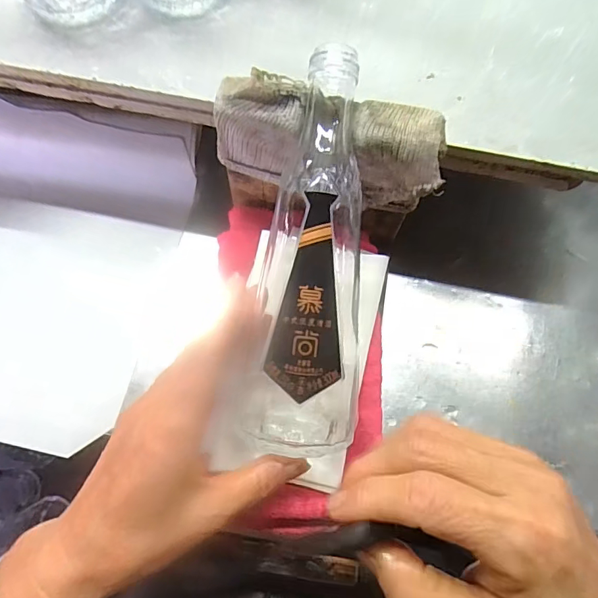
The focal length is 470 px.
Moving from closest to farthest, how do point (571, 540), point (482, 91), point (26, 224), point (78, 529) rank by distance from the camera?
point (571, 540) → point (78, 529) → point (482, 91) → point (26, 224)

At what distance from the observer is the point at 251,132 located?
25.9cm

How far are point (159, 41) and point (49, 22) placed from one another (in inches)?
2.74

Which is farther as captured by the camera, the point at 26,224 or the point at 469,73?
the point at 26,224

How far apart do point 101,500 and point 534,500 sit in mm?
179

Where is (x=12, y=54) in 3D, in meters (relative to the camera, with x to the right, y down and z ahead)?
(-0.180, -0.154, 0.293)

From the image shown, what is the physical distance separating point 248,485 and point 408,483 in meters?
0.089

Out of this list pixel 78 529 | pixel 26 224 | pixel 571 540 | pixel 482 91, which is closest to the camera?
pixel 571 540

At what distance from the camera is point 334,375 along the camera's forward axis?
0.748ft

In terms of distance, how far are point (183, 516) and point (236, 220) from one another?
18.8 centimetres

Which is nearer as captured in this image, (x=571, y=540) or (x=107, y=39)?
(x=571, y=540)

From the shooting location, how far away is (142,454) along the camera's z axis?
0.686ft

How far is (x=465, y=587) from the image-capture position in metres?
0.176

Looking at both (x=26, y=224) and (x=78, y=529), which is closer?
(x=78, y=529)

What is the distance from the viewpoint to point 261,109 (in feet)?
0.810

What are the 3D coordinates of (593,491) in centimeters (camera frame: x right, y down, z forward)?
(20.7, 13.6, 32.9)

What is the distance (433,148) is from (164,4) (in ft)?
0.659

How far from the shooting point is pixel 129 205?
418mm

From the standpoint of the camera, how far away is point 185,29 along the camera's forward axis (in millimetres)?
301

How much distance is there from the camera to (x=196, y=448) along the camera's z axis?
21.5 centimetres

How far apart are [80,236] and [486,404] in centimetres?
36.0

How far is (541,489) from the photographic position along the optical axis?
0.169 metres

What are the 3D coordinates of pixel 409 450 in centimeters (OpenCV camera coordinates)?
(4.3, 5.9, 18.2)
